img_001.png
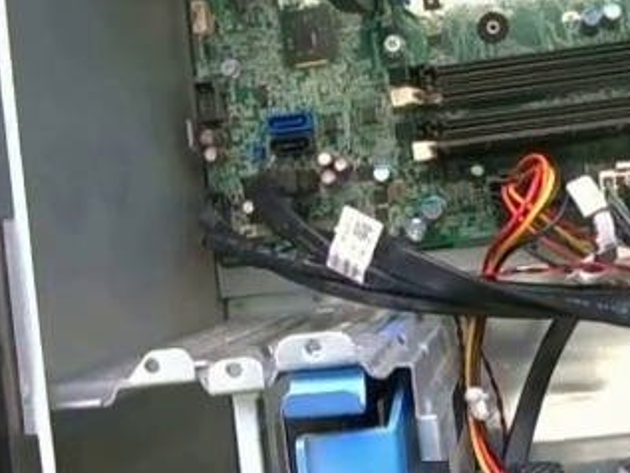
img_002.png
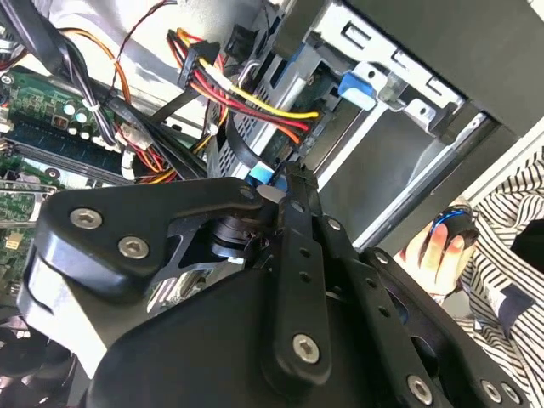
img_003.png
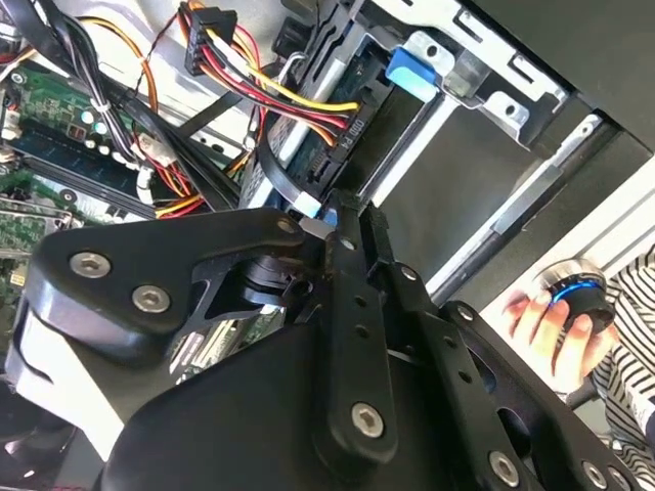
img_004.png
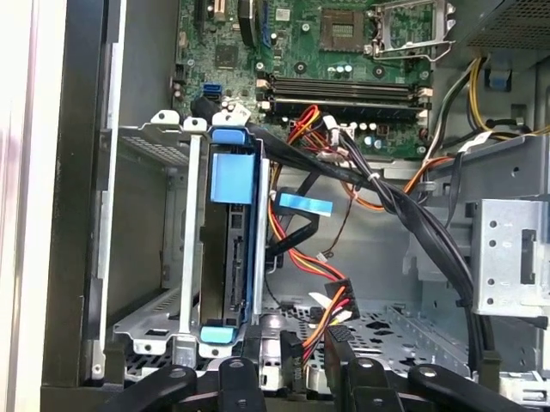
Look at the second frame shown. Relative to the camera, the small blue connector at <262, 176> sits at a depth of 6.9 in.
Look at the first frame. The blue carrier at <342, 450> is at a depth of 6.6 in.
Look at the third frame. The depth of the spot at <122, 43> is 10.0 in.
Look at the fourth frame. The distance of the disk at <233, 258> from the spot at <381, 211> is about 7.9 in.
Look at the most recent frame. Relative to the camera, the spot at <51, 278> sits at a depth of 6.5 in.
